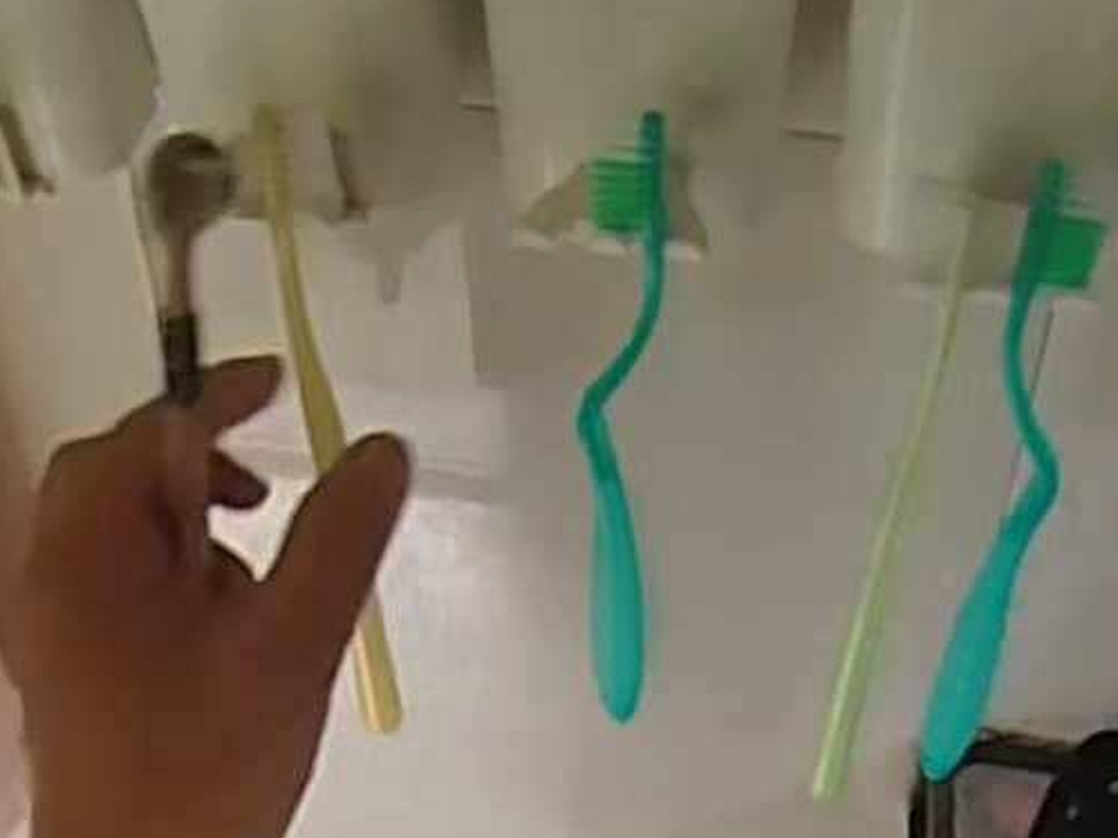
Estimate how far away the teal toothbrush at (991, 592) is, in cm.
37.7
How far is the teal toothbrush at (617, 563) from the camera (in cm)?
38.7
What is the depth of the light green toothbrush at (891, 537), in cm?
38.4
